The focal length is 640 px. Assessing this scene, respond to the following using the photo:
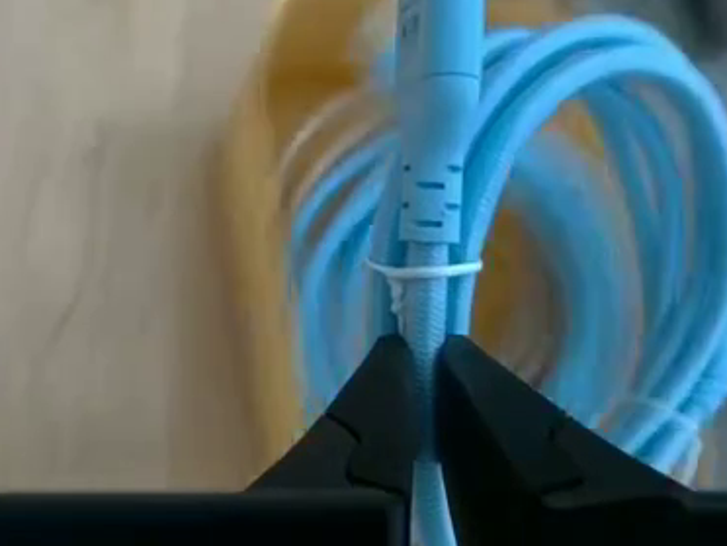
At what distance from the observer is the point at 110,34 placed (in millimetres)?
230

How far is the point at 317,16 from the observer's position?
0.651 ft

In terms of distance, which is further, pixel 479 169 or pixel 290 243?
pixel 290 243

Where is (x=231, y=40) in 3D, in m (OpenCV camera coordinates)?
(-0.055, -0.096, 0.256)

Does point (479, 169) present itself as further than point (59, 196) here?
No

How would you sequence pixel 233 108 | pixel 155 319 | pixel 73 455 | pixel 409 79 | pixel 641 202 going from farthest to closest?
1. pixel 233 108
2. pixel 155 319
3. pixel 73 455
4. pixel 641 202
5. pixel 409 79

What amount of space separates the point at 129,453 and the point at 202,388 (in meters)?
0.031

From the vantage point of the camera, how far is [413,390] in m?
0.083

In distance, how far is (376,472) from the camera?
0.200 ft

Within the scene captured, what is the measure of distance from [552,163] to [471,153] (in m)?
0.069

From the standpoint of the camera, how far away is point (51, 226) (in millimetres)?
207

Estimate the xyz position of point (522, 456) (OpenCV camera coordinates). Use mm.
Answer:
(16, 19, 64)

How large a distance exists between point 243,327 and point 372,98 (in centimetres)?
9.4

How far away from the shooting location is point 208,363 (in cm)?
22.5

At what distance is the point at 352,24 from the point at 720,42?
2.423m

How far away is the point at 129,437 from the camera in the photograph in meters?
0.207

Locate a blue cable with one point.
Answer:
[550, 229]

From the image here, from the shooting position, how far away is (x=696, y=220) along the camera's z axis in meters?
0.151
